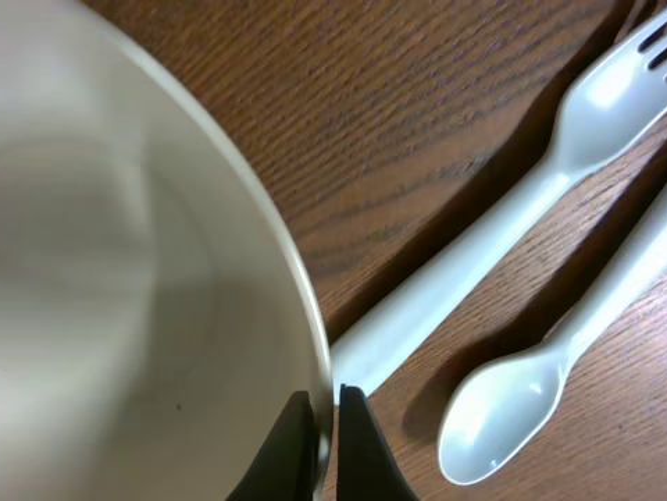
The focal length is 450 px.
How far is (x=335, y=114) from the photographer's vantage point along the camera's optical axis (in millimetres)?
132

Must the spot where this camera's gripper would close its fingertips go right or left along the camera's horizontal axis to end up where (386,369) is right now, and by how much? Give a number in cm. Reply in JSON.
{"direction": "right", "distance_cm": 2.2}

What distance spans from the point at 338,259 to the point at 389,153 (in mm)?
37

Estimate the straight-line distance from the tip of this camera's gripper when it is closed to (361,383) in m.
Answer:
0.06

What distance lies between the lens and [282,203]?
0.14m

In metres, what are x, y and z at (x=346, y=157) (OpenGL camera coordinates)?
(0.004, 0.028, -0.136)

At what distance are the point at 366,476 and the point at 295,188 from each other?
9.3 centimetres

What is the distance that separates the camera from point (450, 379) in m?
0.16

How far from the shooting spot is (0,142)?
128 millimetres

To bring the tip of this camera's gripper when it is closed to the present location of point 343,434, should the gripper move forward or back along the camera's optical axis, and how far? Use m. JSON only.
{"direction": "back", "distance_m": 0.022}

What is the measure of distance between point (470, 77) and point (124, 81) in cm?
9.8

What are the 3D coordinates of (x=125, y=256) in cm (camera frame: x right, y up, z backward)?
(-6.6, -0.2, -14.1)

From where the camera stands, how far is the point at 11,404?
0.16 m

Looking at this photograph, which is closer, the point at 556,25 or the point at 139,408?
the point at 556,25

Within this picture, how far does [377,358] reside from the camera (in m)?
0.15

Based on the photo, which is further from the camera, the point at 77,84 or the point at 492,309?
the point at 492,309

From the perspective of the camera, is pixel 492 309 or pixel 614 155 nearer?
pixel 614 155

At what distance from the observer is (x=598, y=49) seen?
12.7 cm

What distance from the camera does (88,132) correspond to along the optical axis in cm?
12.7

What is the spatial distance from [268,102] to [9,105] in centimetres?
7.5

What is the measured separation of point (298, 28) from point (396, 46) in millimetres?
28

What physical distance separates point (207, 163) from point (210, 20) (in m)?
0.04

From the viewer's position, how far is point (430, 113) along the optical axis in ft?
0.43

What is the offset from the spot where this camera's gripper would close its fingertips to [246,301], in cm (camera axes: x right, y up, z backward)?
(-2.3, 1.8, -4.8)

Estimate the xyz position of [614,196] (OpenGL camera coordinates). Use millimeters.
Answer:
(86, 16, -141)
